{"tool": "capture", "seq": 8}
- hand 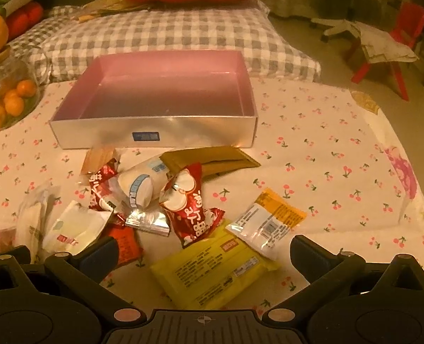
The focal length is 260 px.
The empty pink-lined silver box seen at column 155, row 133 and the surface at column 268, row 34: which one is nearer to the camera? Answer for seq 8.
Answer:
The empty pink-lined silver box seen at column 155, row 133 is closest.
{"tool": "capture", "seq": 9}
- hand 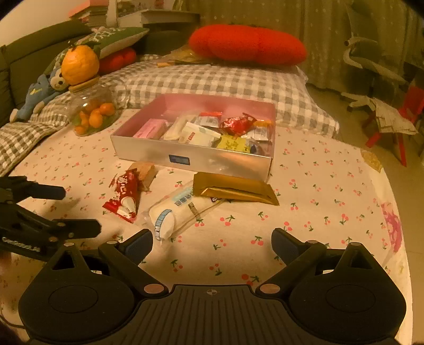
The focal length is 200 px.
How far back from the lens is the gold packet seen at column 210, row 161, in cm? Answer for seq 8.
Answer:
The depth is 27.1 cm.
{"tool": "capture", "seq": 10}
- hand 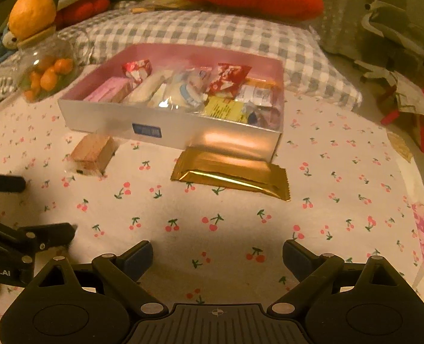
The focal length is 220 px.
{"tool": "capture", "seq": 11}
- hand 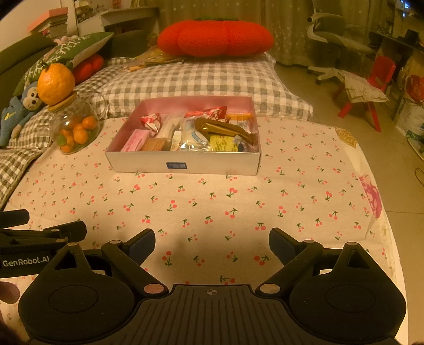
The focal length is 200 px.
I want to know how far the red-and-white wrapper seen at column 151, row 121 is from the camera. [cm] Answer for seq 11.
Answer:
Somewhere near 37.4 cm.
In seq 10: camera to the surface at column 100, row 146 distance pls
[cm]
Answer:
19.9 cm or so.
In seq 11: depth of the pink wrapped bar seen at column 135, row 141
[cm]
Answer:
I'd say 33.8 cm.
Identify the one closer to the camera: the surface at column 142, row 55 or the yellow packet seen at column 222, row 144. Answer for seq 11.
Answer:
The yellow packet seen at column 222, row 144 sits closer.
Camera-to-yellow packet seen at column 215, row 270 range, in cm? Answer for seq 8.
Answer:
It's 19.9 cm away.
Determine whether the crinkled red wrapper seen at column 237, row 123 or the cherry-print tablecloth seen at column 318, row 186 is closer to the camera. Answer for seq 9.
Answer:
Closer: the cherry-print tablecloth
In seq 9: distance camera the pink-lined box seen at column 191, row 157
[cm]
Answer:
About 26.9 cm.
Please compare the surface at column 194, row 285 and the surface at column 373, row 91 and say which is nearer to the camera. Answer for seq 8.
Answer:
The surface at column 194, row 285 is nearer the lens.
